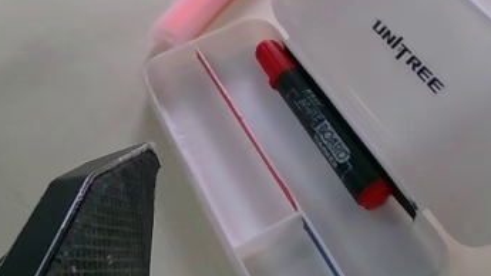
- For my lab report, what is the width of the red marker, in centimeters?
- My estimate is 1.9 cm.
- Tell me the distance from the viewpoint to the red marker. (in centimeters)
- That's 29.5 cm.
